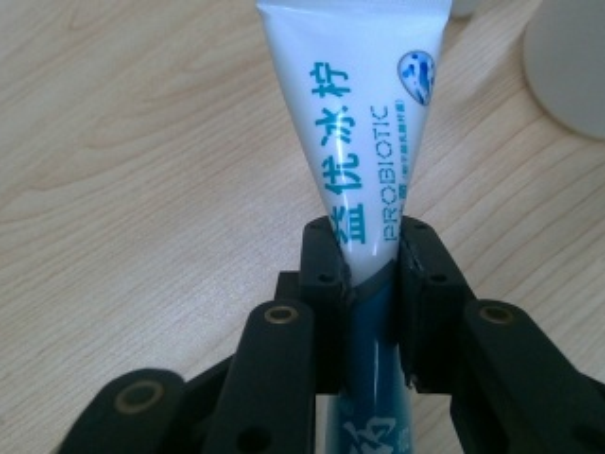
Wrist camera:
Input: Is distance camera to the white toothpaste tube at (352, 122) smaller than 5 inches? (Y/N)
Output: Y
Input: Of point (505, 326) and point (195, 350), which one is farther from the camera?
Output: point (195, 350)
Input: Which has the larger distance to the camera, point (99, 25) or point (553, 36)?
Output: point (99, 25)
Input: How far back from the lens is point (208, 364)? [inches]
Output: 6.5 inches
